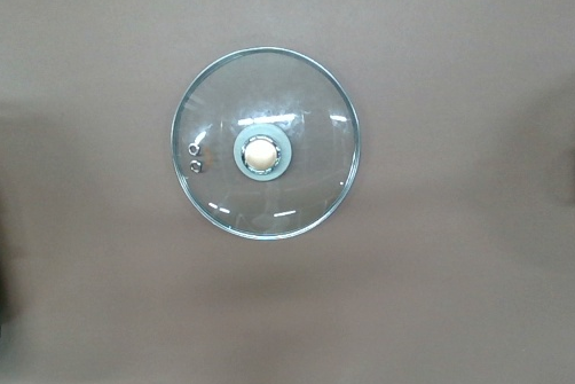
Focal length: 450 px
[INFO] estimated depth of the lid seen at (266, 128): 546 mm
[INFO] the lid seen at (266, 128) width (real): 236 mm
